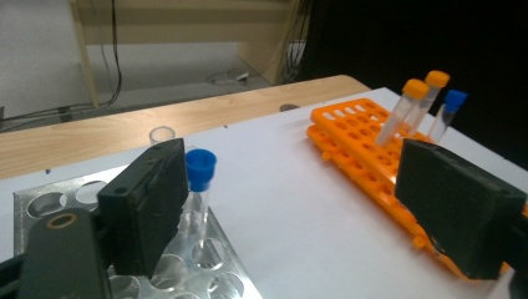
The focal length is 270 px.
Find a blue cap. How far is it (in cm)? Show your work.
Pixel: (201, 158)
Edge pixels: (201, 150), (201, 191)
Apparent span = 191 - 150 = 41 px
Actual span ≈ 1.9 cm
Depth = focal length · actual span / apparent span = 270 · 1.9 / 41 = 12.5 cm
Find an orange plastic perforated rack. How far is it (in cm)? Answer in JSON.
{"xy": [345, 128], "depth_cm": 33.8}
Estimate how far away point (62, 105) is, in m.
1.39
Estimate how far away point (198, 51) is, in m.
2.22
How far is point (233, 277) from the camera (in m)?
0.15
